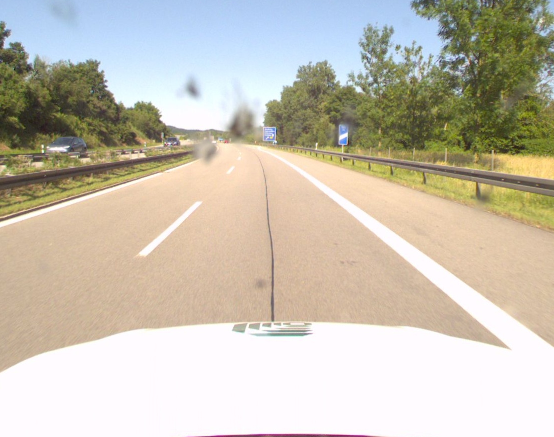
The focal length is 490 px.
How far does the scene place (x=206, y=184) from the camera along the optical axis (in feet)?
57.5

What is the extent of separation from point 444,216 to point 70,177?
477 inches

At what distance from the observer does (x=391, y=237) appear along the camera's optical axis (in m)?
7.64

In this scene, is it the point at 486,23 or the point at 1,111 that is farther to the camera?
the point at 1,111

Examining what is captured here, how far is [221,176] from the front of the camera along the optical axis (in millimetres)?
20906

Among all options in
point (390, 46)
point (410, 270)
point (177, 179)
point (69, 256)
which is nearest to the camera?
point (410, 270)

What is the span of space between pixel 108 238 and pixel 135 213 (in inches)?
106

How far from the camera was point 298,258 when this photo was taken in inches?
251

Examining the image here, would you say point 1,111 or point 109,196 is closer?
point 109,196

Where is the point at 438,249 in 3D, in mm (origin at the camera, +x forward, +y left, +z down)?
(6646, -2124, 371)

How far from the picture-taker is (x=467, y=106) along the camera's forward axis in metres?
26.6

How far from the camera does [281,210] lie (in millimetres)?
10694

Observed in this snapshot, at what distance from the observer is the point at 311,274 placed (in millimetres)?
5660

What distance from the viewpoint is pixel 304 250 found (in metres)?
6.88

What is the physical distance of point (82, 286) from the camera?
535cm

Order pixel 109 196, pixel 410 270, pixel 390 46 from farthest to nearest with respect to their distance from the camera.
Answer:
1. pixel 390 46
2. pixel 109 196
3. pixel 410 270

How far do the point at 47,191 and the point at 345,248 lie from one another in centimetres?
996

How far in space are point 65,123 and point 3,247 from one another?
194 feet

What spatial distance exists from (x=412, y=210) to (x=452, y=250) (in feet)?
12.5

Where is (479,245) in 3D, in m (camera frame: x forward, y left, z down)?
(6.90, -2.75, 0.33)

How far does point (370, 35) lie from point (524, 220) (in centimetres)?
3955

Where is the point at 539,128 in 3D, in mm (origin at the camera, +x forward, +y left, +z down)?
(50503, -27185, -9381)

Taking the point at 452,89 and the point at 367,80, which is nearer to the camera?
the point at 452,89
